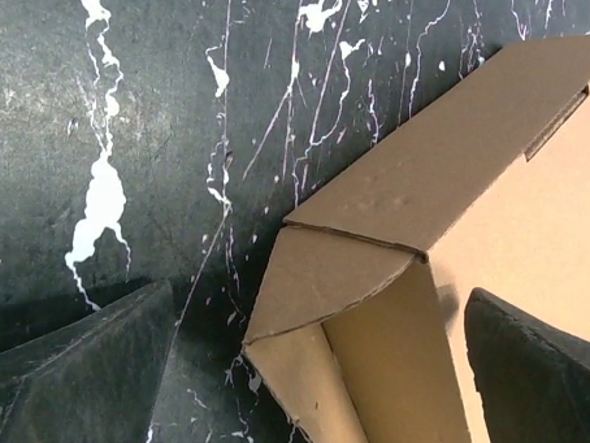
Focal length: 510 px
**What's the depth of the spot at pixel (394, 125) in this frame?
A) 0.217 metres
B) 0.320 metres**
A

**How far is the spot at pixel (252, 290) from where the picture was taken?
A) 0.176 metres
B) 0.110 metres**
A

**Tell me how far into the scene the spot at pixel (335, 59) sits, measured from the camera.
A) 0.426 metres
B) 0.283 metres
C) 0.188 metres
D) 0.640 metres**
C

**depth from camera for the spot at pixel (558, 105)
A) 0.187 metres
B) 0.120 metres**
A

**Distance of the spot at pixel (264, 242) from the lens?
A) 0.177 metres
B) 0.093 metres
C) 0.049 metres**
A

